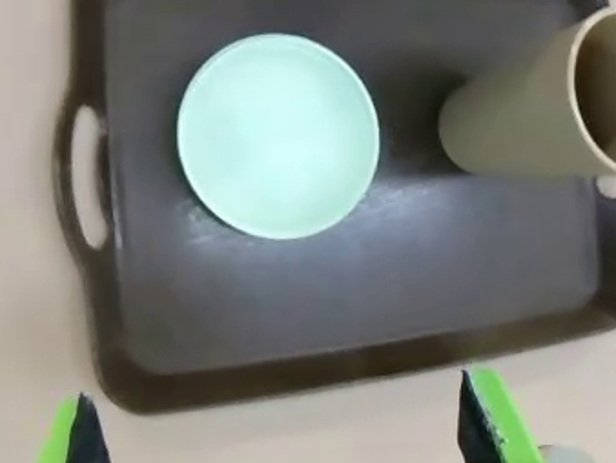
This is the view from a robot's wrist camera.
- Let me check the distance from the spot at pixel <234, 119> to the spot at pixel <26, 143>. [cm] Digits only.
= 13.1
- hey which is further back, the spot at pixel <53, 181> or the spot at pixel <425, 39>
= spot at pixel <425, 39>
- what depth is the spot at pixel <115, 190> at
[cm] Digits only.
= 39.5
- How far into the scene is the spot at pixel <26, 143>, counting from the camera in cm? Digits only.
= 38.3
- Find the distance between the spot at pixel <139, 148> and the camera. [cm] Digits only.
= 39.8
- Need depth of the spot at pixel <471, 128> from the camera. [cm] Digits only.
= 39.7
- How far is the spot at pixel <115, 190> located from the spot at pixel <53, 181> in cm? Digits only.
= 4.8
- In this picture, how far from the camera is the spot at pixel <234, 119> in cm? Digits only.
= 40.0
